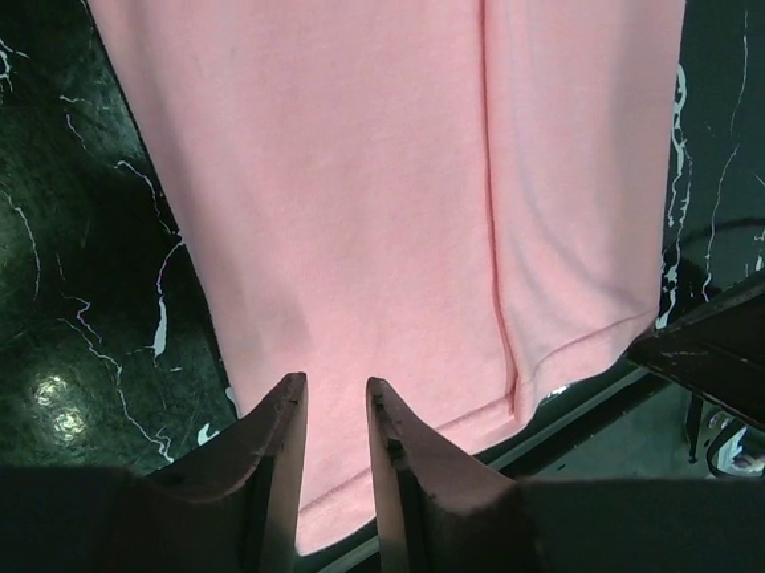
### What is the separation between the fingertips and the pink cloth near x=415, y=189?
(A) 35 millimeters (B) 16 millimeters (C) 165 millimeters (D) 76 millimeters
D

